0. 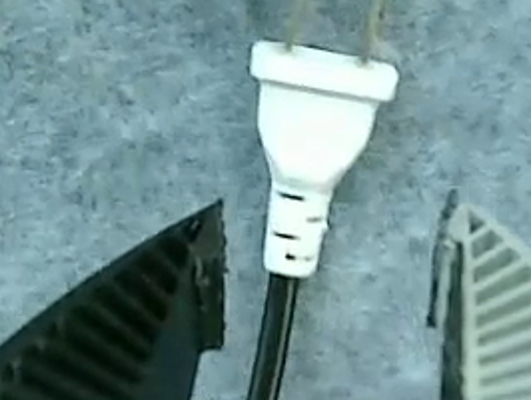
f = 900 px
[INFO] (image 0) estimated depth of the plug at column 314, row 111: 14.5 cm
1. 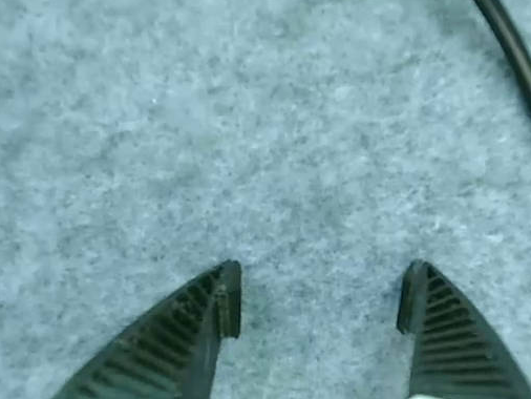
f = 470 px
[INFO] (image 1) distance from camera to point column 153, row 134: 12.8 cm
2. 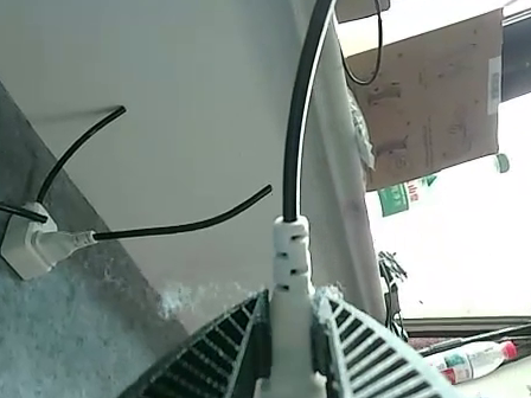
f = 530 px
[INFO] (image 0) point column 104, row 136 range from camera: 16.0 cm
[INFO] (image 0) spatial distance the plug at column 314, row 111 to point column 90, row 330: 5.7 cm
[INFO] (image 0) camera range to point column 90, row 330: 10.5 cm
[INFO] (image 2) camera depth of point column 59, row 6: 41.3 cm
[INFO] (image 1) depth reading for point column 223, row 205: 12.9 cm
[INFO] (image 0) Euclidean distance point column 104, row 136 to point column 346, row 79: 4.6 cm
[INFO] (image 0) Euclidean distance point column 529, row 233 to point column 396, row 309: 2.8 cm
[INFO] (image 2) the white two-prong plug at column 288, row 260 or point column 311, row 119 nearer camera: the white two-prong plug at column 288, row 260
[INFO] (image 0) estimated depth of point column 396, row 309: 16.7 cm
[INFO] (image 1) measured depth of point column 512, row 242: 12.4 cm
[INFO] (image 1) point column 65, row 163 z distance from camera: 13.0 cm
